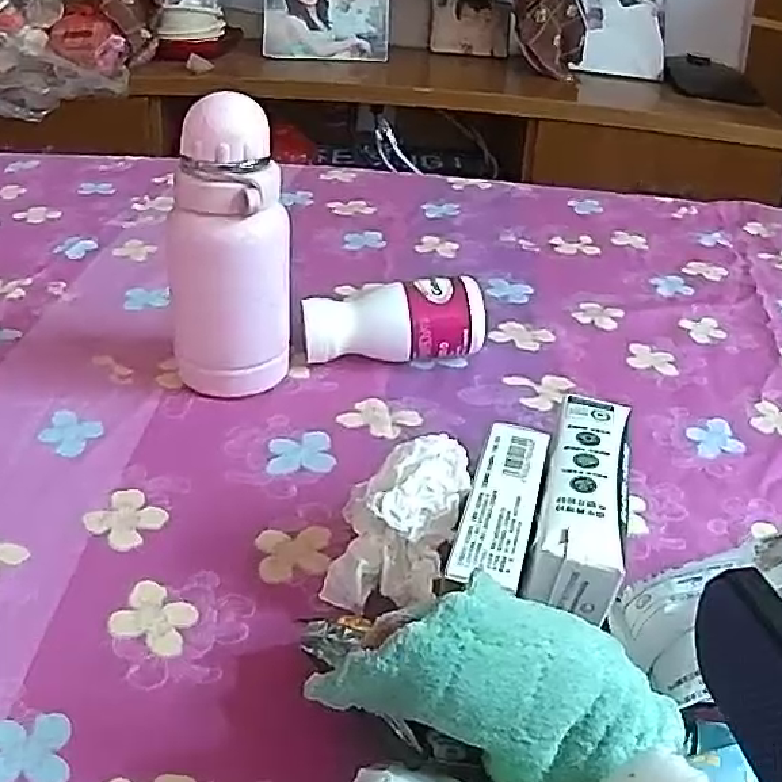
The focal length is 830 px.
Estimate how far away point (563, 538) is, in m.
0.309
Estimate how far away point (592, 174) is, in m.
1.499
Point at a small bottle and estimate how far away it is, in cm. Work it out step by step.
Position in the image: (403, 319)
Edge pixels: (302, 330), (484, 313)
Size in the image = √((484 − 302)² + (330 − 313)²) = 183 px
Physical size ≈ 11.0 cm
Depth = focal length × physical size / size in the image = 830 × 11.0 / 183 = 49.9 cm
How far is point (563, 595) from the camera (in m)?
0.307
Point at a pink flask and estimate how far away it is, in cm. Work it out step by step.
Position in the image: (229, 240)
Edge pixels: (228, 91), (228, 397)
Size in the image = 397 − 91 = 306 px
Physical size ≈ 17.1 cm
Depth = focal length × physical size / size in the image = 830 × 17.1 / 306 = 46.4 cm
